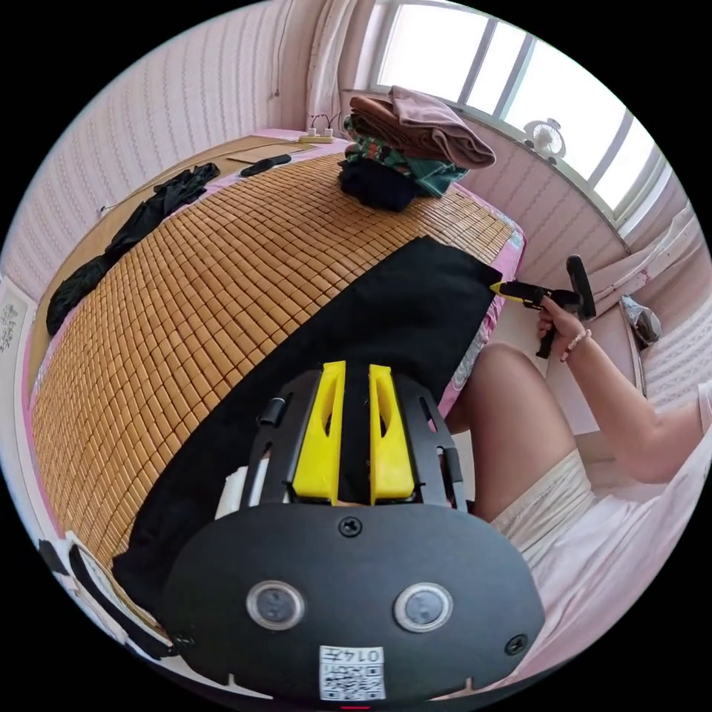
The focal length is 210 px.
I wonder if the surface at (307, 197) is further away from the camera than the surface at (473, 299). Yes.
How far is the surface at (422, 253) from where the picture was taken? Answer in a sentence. It's roughly 43.2 cm from the lens.
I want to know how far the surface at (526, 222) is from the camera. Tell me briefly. Around 109.9 cm.
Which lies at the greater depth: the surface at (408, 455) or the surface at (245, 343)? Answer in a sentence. The farther one is the surface at (245, 343).
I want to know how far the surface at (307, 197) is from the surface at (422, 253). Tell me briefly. Around 38.1 cm, point to point.
